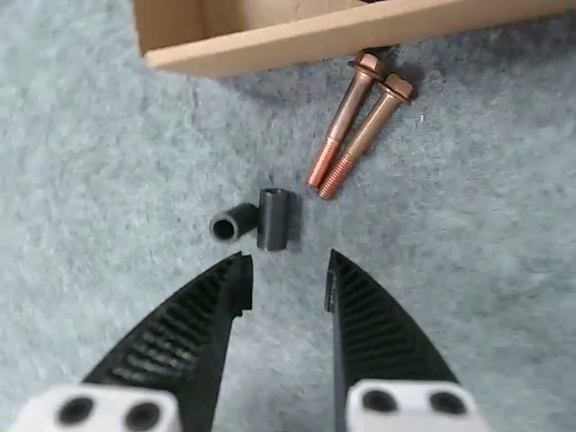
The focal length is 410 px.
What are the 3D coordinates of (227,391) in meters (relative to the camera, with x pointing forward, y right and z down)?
(0.272, -0.036, 0.119)

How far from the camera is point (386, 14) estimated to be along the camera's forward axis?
0.467 feet

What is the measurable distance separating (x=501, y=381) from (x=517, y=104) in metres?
0.144

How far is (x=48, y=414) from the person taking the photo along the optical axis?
71 millimetres

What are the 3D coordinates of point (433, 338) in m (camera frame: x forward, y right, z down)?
(0.225, 0.083, 0.070)

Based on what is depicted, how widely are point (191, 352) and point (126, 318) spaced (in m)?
0.208

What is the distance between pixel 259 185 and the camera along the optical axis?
9.10 inches

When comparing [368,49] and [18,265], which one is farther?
[18,265]

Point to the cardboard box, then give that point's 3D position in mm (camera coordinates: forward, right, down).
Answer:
(360, 31), at (157, 30, -69)

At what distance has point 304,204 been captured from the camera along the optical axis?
22.8 centimetres

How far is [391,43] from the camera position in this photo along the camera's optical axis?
0.631 ft

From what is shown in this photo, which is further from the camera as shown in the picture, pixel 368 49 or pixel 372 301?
pixel 368 49

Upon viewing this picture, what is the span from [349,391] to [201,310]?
45 mm

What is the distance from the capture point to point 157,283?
26.3 cm

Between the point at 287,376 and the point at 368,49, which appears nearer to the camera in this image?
the point at 368,49

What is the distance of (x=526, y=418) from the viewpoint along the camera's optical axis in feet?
0.726

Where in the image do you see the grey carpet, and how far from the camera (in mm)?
(82, 162), 259 mm

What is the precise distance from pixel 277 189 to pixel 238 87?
59 millimetres

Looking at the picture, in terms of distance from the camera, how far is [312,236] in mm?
231
